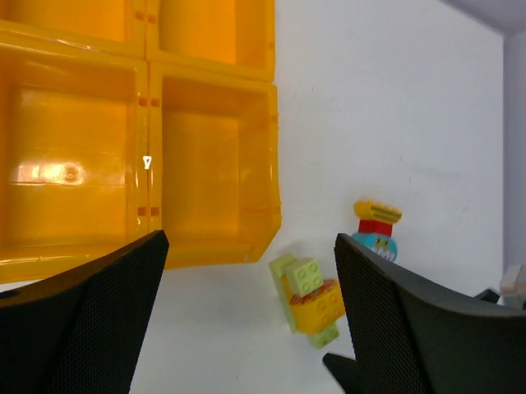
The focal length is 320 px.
### Is the claim 'the yellow lego seen at (366, 209) is not on the left side of the photo' correct?
Yes.

### Moving your eyes upward from the bottom of the picture, which do you hit first: the lime green studded brick seen at (304, 274) or the yellow lego seen at (366, 209)?
The lime green studded brick.

